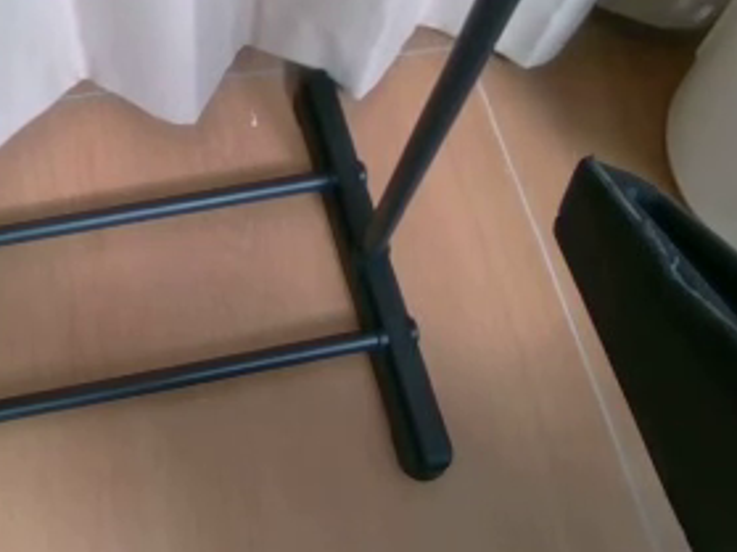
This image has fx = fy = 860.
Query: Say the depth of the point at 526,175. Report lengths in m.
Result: 0.92 meters
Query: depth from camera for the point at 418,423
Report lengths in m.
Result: 0.77 meters
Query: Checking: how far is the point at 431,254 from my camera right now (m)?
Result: 0.86 meters
